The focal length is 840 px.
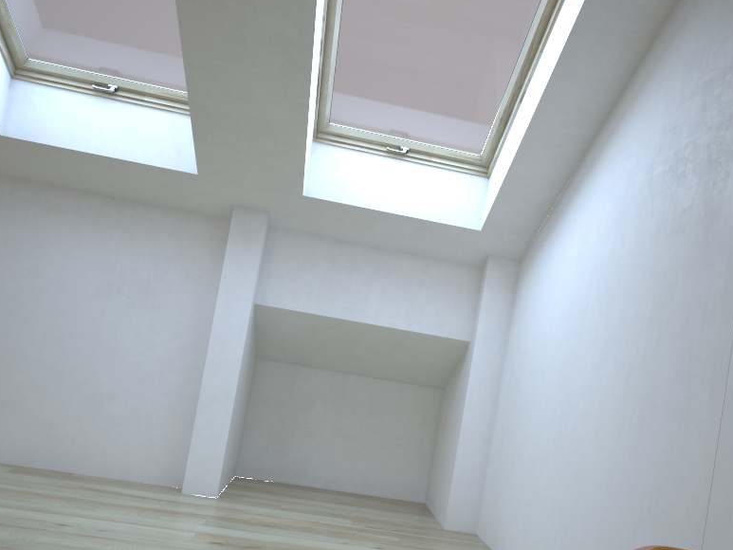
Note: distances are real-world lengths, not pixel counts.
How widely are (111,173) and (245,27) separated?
160cm

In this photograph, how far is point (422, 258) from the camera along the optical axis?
536 cm

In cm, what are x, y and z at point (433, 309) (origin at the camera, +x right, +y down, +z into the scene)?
(43, 22, 533)

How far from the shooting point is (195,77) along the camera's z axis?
4.22 meters

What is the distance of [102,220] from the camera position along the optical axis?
5290 mm

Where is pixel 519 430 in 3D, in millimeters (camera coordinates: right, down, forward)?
(825, 845, 4467)

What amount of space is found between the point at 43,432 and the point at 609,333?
3.45 metres

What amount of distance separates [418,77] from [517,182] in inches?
29.7

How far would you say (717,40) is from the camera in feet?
9.34

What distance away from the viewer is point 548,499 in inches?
146

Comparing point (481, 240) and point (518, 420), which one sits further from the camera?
point (481, 240)

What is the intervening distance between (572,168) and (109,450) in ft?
10.3

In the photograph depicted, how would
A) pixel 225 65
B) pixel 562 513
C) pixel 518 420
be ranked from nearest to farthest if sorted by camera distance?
pixel 562 513, pixel 225 65, pixel 518 420

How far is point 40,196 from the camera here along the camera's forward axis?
5287 mm

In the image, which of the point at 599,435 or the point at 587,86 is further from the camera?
the point at 587,86

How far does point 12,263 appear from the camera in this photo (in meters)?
5.24

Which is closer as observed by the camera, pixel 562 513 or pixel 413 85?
pixel 562 513

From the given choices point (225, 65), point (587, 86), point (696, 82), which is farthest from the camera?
point (225, 65)

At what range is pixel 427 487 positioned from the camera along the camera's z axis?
19.8 ft

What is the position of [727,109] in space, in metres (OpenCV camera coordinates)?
(1.16, -0.54, 2.65)

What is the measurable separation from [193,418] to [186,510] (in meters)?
0.82

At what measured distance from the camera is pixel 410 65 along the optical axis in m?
4.46

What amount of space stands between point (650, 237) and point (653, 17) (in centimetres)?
96
